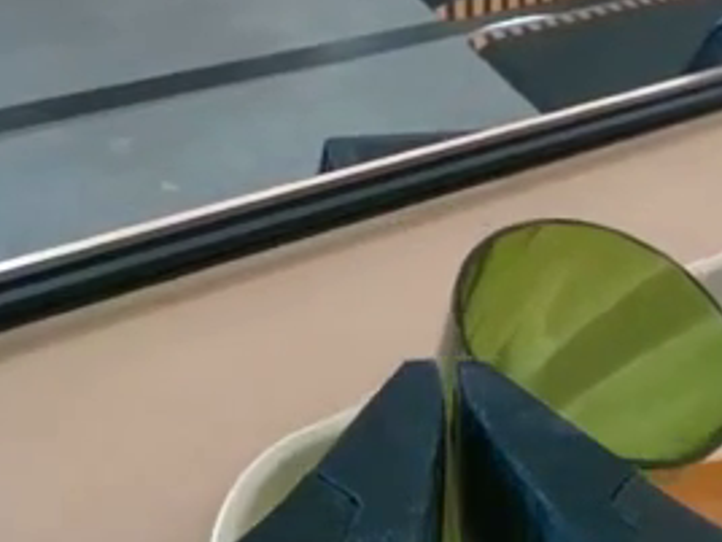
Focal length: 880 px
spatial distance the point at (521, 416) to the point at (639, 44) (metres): 2.7
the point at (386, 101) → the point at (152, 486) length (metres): 1.9
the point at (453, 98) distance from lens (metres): 2.3
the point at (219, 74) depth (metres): 2.2
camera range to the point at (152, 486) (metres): 0.4
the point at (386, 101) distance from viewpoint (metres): 2.2
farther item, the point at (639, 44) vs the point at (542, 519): point at (639, 44)
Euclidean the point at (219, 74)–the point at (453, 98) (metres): 0.6
